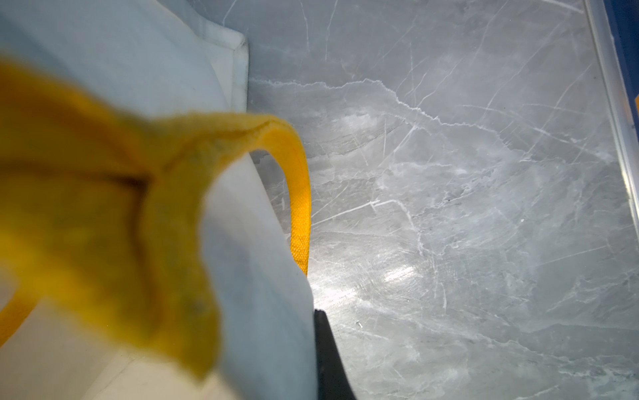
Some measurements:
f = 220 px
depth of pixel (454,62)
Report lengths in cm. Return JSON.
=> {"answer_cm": 20.2}
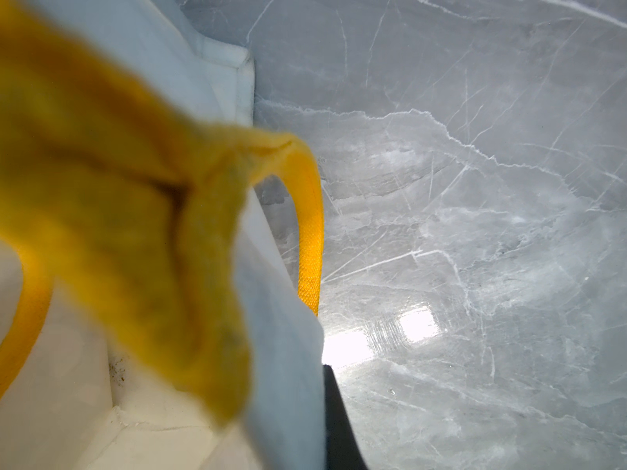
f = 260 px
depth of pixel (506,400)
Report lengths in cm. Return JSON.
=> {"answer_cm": 23.8}
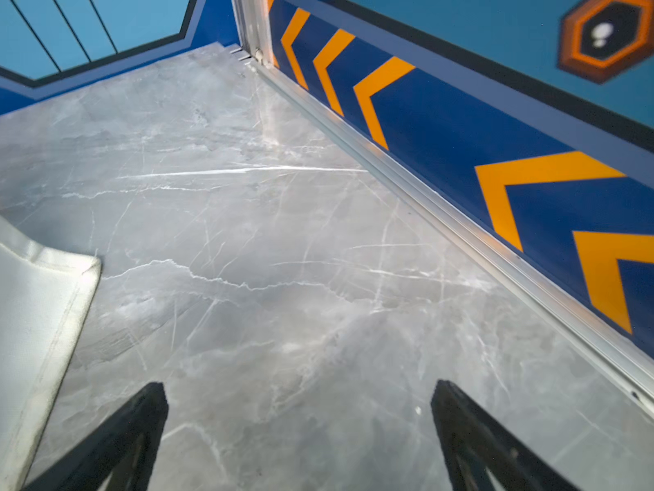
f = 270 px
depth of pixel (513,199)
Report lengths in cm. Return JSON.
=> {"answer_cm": 24.2}
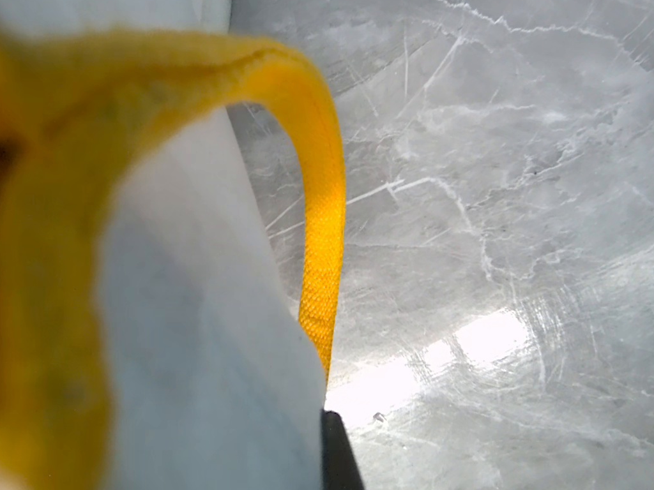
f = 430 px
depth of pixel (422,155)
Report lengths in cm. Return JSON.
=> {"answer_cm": 22.1}
